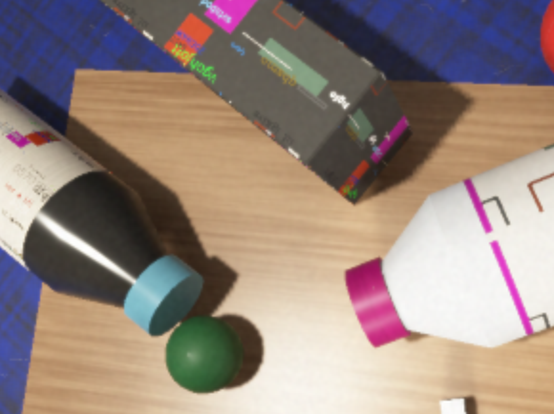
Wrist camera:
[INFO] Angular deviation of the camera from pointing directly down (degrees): 20
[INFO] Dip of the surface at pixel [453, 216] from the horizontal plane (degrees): 30
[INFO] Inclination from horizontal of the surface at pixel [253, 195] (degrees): 0
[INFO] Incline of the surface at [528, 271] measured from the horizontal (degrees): 23
